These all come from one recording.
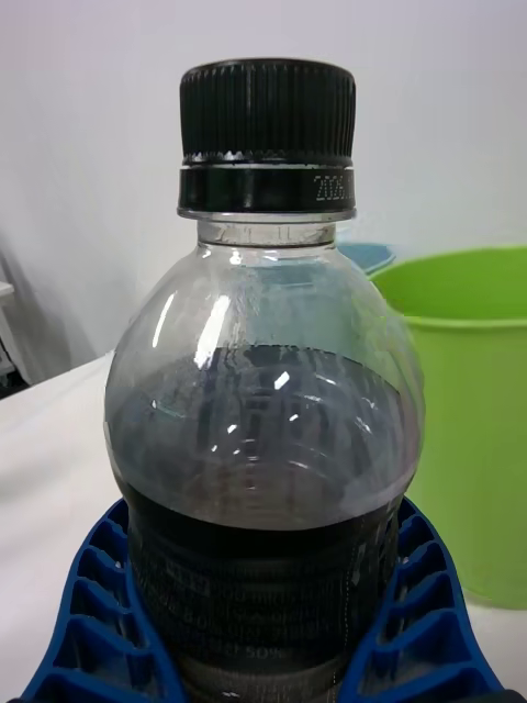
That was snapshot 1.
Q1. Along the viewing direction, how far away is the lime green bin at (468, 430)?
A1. 244 millimeters

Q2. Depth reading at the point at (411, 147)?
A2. 410 millimeters

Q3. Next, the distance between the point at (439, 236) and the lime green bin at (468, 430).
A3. 249 millimeters

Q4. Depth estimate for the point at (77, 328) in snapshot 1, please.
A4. 1502 millimeters

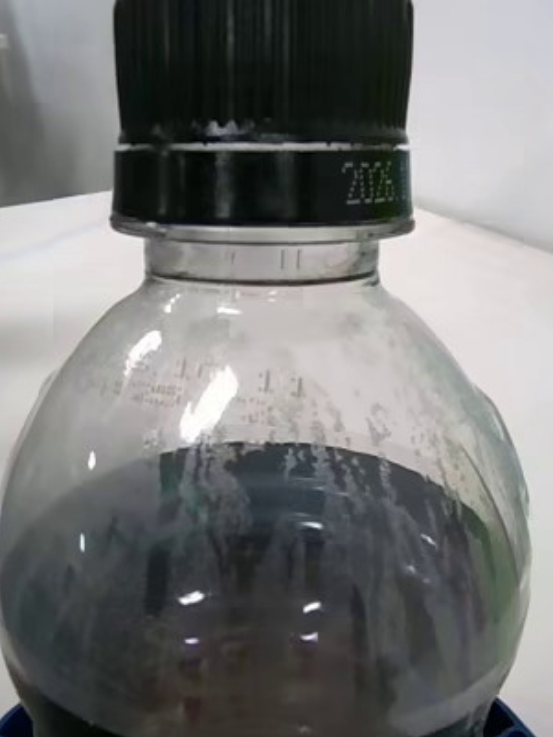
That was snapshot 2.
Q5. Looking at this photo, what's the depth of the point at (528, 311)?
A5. 493 millimeters

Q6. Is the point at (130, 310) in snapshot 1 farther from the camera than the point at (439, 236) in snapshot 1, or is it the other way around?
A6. the point at (130, 310) in snapshot 1

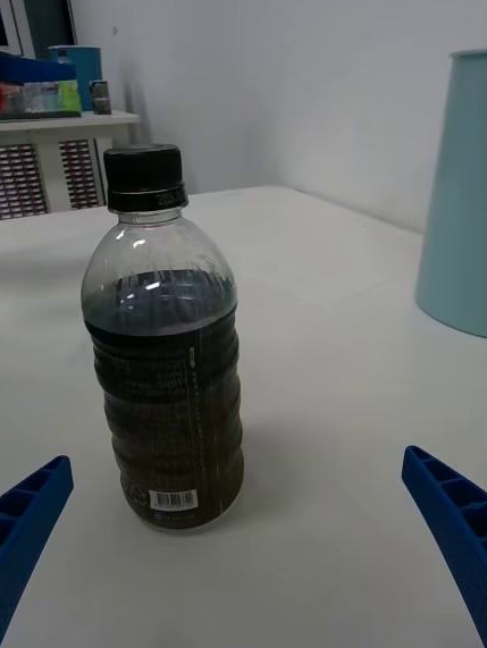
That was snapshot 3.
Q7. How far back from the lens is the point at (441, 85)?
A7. 583 millimeters

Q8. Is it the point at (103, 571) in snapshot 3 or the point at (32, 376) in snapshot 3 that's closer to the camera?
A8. the point at (103, 571) in snapshot 3

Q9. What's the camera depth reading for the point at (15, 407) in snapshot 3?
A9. 321 millimeters

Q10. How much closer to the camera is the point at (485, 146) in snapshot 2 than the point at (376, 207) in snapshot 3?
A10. 108 millimeters

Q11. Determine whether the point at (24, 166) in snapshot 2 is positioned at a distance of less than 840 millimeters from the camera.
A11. no

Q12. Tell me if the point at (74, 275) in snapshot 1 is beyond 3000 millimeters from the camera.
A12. no

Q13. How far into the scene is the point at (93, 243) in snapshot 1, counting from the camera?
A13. 1079 millimeters

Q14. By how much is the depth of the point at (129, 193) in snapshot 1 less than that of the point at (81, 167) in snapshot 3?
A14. 2058 millimeters

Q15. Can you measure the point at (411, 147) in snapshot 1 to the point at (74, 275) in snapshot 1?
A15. 1127 millimeters

